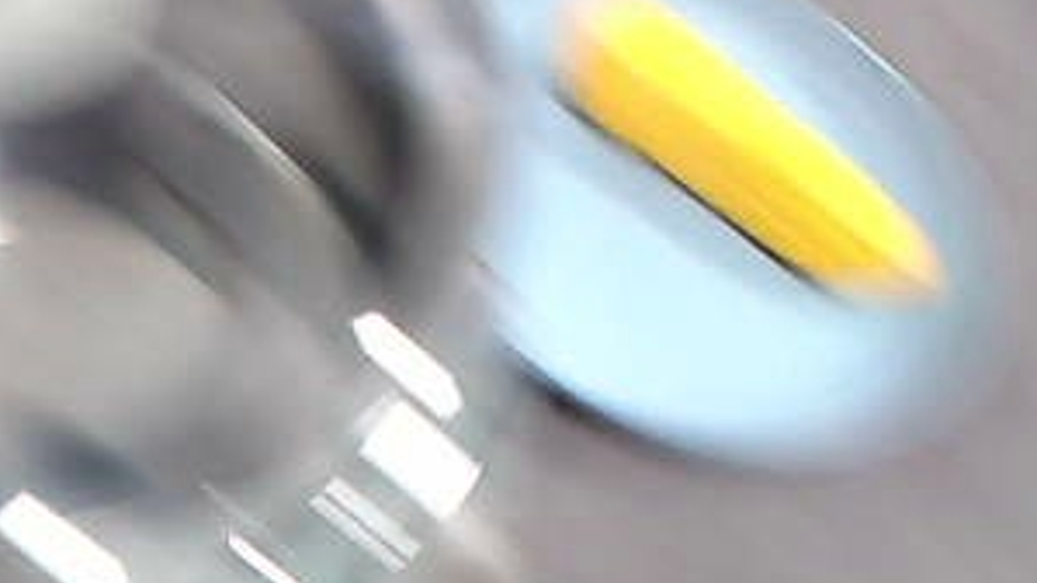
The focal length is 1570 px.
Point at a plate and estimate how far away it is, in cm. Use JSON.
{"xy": [626, 320], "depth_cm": 50.6}
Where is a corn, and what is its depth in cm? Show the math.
Pixel: (747, 144)
Edge pixels: (567, 20), (931, 286)
Size in the image = sqrt((931 - 567)**2 + (286 - 20)**2) = 451 px
True size ~ 15.2 cm
Depth = focal length * true size / size in the image = 1570 * 15.2 / 451 = 52.9 cm
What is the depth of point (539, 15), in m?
0.56
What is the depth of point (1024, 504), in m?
0.51
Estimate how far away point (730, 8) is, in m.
0.58
